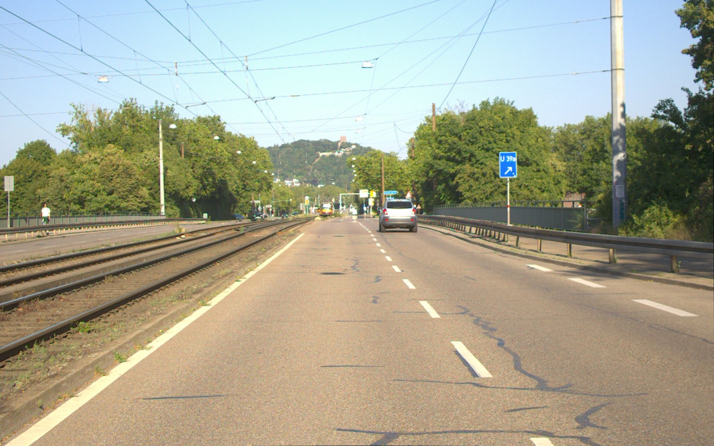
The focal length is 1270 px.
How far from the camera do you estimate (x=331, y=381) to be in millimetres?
11046

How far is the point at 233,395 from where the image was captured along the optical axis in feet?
33.6

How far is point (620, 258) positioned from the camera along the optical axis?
29615 mm

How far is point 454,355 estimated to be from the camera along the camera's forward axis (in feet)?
42.6

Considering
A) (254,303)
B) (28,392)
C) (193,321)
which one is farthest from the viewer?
(254,303)

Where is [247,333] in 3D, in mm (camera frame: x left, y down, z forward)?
(1266, 1351, 15023)

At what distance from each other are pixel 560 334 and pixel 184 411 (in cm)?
677

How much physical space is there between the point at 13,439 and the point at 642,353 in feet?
23.7

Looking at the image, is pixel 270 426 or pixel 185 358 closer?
pixel 270 426

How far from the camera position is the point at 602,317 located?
56.9 ft

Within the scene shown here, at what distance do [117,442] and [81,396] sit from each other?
1.90 m

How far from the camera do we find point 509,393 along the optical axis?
10348 mm

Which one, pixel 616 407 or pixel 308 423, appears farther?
pixel 616 407

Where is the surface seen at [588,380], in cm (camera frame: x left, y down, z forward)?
(-205, 141, 1114)

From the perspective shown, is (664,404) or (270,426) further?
(664,404)

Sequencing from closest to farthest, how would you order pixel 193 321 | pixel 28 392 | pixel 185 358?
pixel 28 392 → pixel 185 358 → pixel 193 321

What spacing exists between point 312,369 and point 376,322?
16.2ft

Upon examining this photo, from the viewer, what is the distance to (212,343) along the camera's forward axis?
552 inches

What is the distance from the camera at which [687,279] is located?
2392cm

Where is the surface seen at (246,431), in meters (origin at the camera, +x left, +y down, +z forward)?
(0.73, 1.42, 8.58)

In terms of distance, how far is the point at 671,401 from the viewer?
9.93 metres

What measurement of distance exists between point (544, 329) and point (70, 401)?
24.5ft

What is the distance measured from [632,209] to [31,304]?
2975 cm
